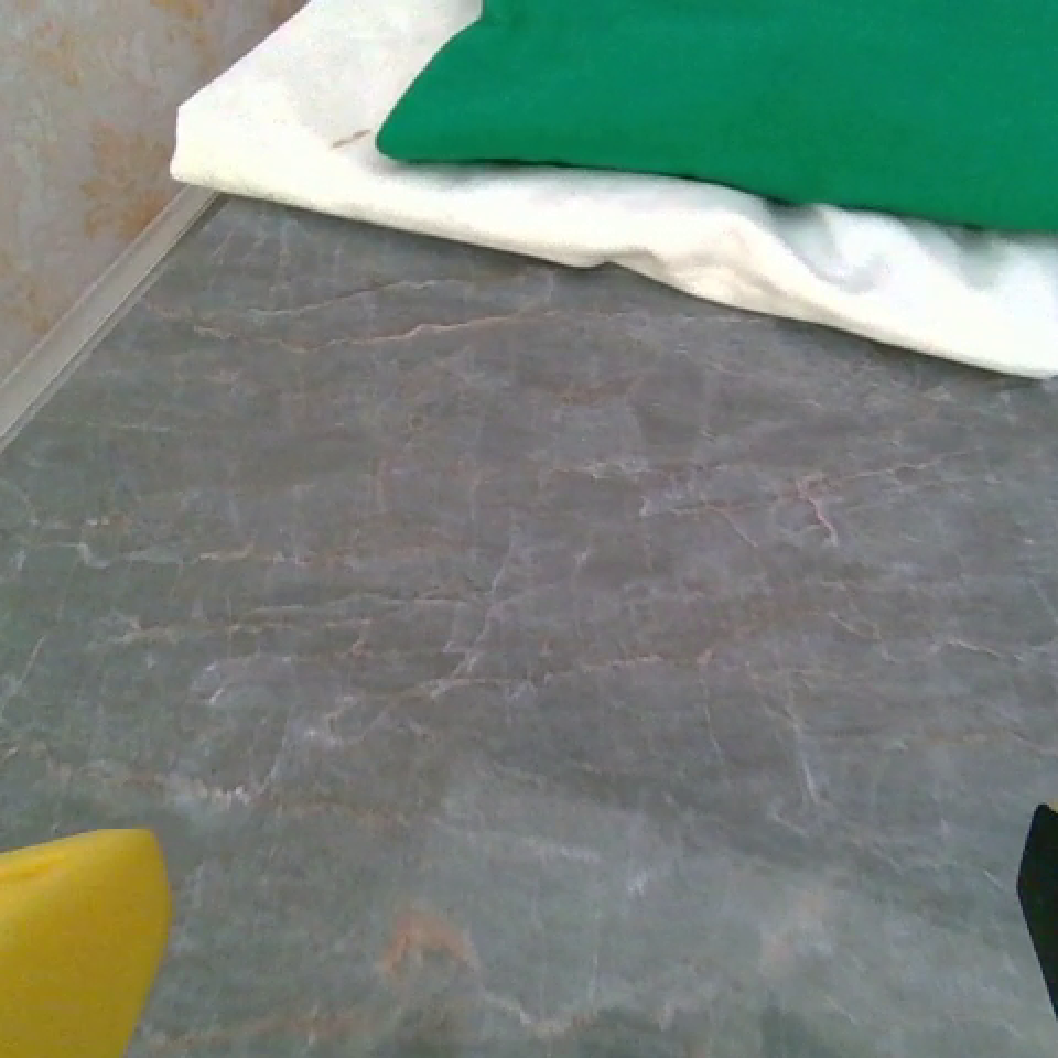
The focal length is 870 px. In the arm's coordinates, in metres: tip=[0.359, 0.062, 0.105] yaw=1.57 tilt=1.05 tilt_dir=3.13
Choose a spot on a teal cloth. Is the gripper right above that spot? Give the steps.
Teal cloth: pixel (1015, 115)
Going straight down, the gripper lands at: (588, 971)
Error right in the picture ≈ 0.128 m
Error up in the picture ≈ 0.224 m
Picture right, in the arm's axes = (cos(yaw), sin(yaw)) = (cos(1.57), sin(1.57)) = (0.001, 1.000)
Picture up, in the arm's axes = (-sin(yaw), cos(yaw)) = (-1.000, 0.001)
Move = error right * picture right + error up * picture up = 0.128 * (0.001, 1.000) + 0.224 * (-1.000, 0.001) = (-0.224, 0.128) m
Target = tip + move = (0.359, 0.062) + (-0.224, 0.128) = (0.135, 0.190) m
Distance to move = sqrt((-0.224)^2 + 0.128^2) = 0.258 m
Lined up (within 0.02 m)? 0.258 >= 0.02, so no
